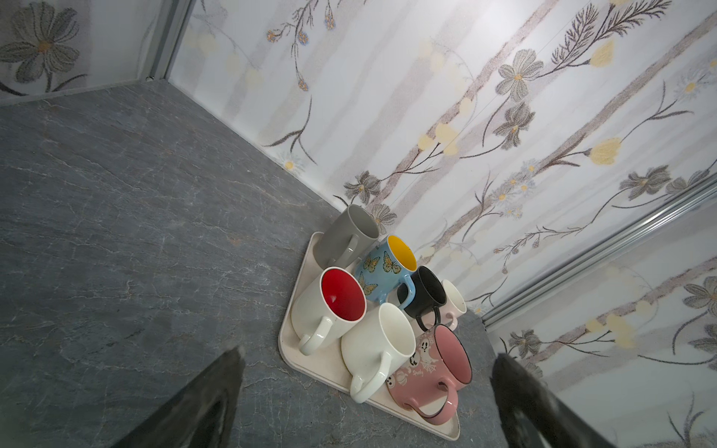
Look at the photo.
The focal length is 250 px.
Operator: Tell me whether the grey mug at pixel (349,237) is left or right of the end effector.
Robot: Pretty sure it's left.
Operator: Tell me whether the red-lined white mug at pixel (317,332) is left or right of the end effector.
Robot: Pretty sure it's left.
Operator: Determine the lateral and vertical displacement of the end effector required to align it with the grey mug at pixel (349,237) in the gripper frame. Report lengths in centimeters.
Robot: It's 2.5 cm left and 13.2 cm down in the gripper's frame.
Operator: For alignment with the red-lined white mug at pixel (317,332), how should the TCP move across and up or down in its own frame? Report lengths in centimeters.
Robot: It's 5.8 cm left and 16.3 cm down.
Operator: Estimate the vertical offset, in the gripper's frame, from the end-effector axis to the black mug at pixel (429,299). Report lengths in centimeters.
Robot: You'd move 26.7 cm down.
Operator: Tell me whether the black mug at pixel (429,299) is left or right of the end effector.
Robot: Pretty sure it's right.
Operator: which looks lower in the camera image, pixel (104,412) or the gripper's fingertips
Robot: Pixel (104,412) is lower in the camera image.
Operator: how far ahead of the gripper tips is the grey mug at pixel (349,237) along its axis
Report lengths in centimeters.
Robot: About 31.9 cm, forward only.
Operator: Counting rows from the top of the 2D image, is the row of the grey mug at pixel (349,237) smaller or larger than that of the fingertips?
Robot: The row number is smaller for the grey mug at pixel (349,237).
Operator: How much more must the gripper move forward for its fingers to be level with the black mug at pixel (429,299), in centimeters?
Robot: Still 31.9 cm.
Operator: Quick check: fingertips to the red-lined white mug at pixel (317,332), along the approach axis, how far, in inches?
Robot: Roughly 6.2 in.
